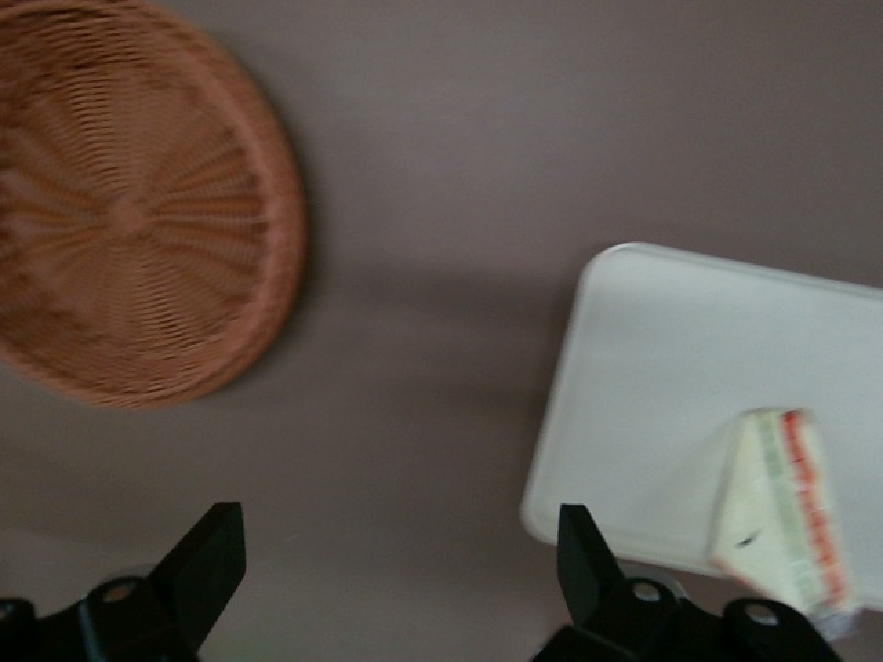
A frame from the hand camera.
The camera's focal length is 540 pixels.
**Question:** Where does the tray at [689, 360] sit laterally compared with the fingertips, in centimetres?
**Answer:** Best guess: 21 cm to the right.

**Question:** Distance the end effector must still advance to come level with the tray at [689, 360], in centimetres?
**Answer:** That'd be 26 cm.

